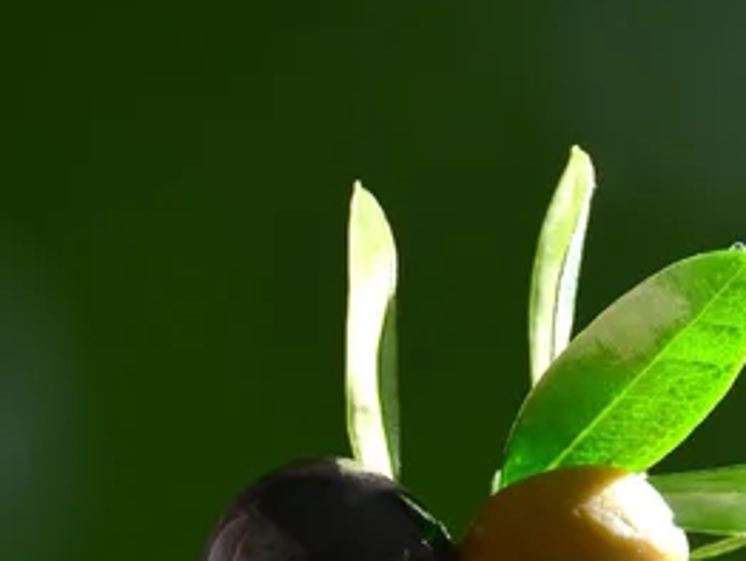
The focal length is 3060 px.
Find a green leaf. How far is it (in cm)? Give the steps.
Location: (371, 340)
Edges: (363, 186), (380, 474)
Span in pixels = √((380 - 363)² + (474 - 186)²) = 289 px
Actual span ≈ 2.4 cm
Distance = focal length × actual span / span in pixels = 3060 × 2.4 / 289 = 25.4 cm
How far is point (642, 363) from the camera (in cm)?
24.8
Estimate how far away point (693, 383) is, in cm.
24.9
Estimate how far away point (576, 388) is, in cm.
25.0
